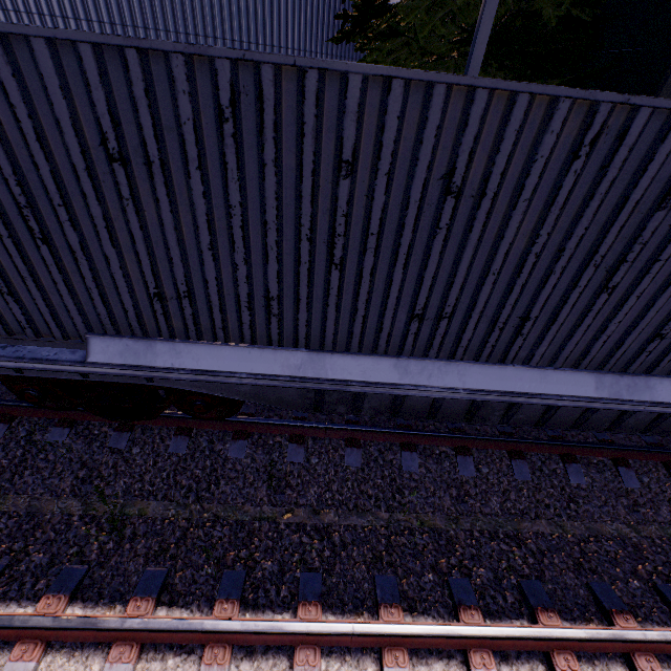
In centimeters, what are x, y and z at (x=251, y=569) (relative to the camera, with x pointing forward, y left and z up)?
(347, 87, -243)

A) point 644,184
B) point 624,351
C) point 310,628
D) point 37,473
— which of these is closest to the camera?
point 644,184

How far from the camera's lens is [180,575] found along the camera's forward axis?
336cm

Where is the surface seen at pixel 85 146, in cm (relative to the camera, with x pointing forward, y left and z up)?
(243, 181, 137)

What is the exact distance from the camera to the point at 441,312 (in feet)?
10.7

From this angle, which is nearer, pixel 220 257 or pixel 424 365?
pixel 220 257

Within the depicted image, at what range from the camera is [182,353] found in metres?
3.48

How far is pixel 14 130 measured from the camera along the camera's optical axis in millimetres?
2383

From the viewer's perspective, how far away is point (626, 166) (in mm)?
2486

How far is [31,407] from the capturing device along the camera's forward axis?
4.50m

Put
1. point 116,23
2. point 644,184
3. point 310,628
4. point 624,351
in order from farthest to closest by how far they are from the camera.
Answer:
point 116,23 → point 624,351 → point 310,628 → point 644,184

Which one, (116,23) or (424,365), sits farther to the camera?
(116,23)

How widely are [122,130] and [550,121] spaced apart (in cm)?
298

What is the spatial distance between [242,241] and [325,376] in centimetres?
158

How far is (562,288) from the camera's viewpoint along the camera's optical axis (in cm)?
313

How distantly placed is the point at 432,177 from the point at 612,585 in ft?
15.3

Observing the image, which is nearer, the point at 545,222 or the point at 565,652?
the point at 545,222

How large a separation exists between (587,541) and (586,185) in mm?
4104

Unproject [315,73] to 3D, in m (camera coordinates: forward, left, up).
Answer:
(2.15, 0.13, 1.67)

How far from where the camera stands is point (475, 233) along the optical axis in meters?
2.78

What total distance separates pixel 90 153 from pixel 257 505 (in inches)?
151

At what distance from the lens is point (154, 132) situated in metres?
2.36

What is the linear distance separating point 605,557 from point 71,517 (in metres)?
6.13
